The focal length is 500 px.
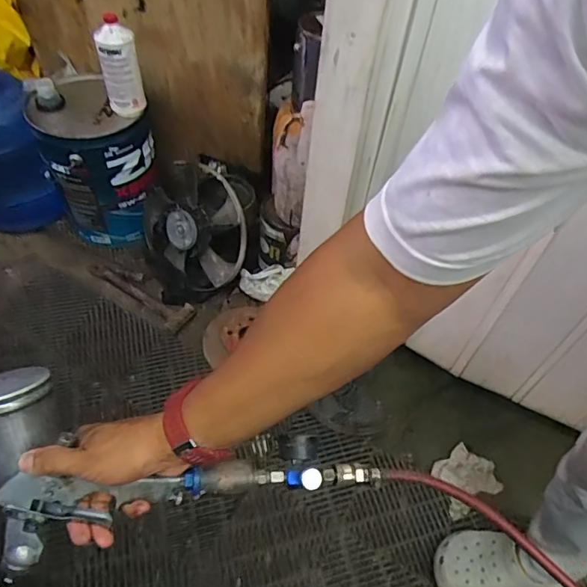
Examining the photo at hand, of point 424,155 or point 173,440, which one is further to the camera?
point 173,440

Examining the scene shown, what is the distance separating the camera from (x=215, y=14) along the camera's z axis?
3.541 feet

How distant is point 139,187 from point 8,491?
1.027m

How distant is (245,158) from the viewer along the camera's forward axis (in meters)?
1.348

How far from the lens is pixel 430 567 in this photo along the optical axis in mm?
996

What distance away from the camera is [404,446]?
3.785 feet

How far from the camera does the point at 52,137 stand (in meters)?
1.162

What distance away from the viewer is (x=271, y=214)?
1286mm

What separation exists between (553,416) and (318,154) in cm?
82.6

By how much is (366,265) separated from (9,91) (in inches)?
46.68

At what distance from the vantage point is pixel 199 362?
126.3cm

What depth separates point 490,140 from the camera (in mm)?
239

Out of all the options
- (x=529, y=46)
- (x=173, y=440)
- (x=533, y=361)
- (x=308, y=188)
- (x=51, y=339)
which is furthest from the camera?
(x=51, y=339)

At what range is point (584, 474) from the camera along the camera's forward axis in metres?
0.664

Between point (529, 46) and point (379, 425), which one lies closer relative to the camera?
point (529, 46)

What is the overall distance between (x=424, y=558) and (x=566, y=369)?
48.5 cm

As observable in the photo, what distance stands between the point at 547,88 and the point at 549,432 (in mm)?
1171

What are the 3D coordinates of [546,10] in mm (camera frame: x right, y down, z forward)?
(102, -114, 198)

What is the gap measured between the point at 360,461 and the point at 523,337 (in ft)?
1.465

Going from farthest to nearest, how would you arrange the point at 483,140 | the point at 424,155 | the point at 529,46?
1. the point at 424,155
2. the point at 483,140
3. the point at 529,46

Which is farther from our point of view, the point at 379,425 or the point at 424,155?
the point at 379,425

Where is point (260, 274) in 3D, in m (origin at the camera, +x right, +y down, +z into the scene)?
(-0.089, -0.053, 1.347)

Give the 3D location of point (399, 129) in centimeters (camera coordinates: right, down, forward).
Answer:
(17.3, -26.8, 81.0)
